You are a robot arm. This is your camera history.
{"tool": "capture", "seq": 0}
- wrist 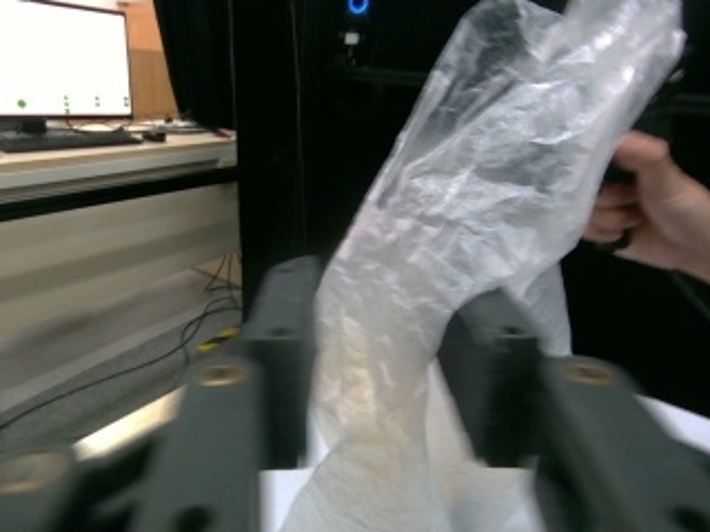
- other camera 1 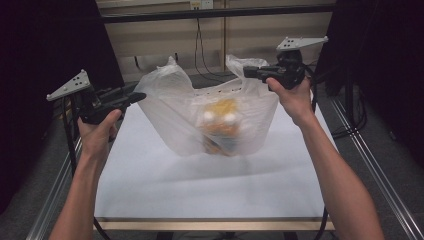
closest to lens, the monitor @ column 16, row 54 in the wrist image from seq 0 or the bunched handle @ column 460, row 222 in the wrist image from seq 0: the bunched handle
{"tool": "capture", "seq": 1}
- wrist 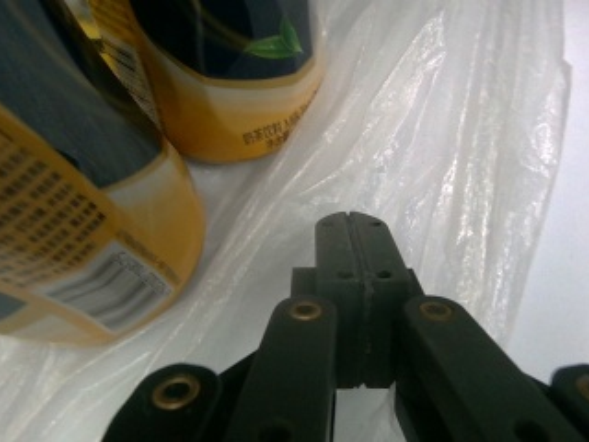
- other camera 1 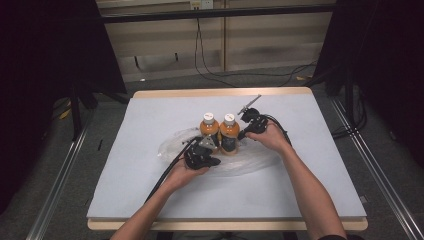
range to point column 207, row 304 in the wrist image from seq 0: 2.20 metres
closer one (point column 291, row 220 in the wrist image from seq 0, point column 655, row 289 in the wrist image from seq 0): point column 655, row 289 in the wrist image from seq 0
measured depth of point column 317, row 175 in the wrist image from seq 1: 0.15 metres
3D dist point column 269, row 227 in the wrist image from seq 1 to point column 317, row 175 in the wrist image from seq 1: 0.03 metres
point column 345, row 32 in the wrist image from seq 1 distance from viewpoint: 0.17 metres
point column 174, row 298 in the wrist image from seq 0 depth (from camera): 2.20 metres
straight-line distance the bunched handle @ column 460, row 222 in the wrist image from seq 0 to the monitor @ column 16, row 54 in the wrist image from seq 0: 1.83 metres
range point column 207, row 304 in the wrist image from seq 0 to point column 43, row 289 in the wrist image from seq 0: 0.81 metres
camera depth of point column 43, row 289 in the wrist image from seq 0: 1.44 metres
